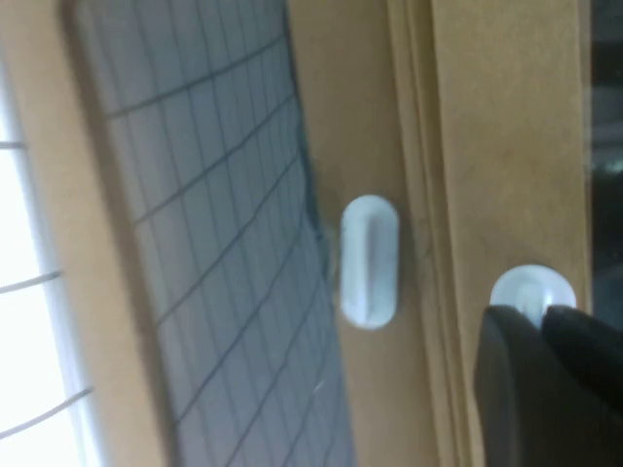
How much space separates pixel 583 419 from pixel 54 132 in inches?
7.19

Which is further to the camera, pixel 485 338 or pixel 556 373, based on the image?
pixel 485 338

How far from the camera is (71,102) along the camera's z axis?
7.60 inches

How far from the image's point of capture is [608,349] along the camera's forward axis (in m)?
0.095

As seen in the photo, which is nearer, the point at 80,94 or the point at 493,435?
the point at 493,435

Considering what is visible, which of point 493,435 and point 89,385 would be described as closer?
point 493,435

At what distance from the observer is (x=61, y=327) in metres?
0.227

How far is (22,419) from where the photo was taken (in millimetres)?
211

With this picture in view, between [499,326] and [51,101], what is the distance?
0.161m

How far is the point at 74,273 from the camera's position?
0.216m

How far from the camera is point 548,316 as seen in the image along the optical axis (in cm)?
11.0

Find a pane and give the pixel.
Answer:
(195, 243)

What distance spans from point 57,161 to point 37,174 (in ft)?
0.043

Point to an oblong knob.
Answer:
(369,262)

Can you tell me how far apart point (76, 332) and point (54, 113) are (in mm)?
83

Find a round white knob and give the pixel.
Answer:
(531, 288)

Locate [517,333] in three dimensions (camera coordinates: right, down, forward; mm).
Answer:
(37, 16, 102)

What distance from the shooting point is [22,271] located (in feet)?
0.703

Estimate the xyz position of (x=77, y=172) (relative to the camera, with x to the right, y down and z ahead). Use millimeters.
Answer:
(-77, -23, 201)

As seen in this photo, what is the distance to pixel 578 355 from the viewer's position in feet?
0.312
